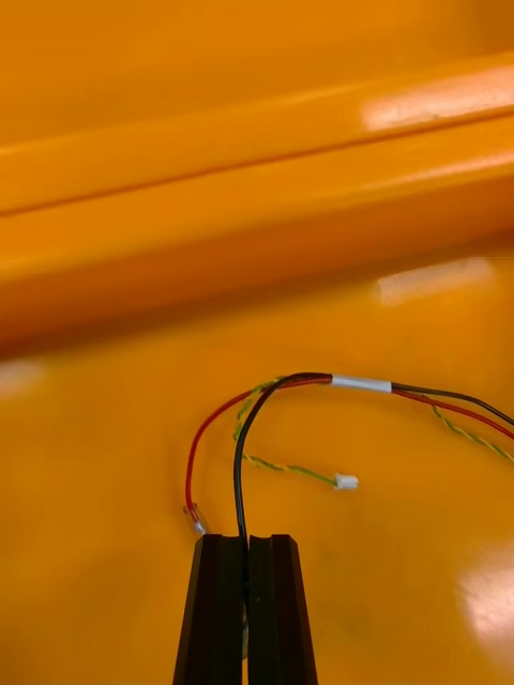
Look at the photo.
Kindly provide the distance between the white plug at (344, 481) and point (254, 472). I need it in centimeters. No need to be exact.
~4 cm
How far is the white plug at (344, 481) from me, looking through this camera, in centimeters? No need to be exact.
~16 cm
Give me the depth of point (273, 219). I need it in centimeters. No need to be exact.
~10 cm
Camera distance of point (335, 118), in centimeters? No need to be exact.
~10 cm
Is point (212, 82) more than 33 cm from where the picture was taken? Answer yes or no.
No
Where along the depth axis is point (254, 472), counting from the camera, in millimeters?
~163 mm
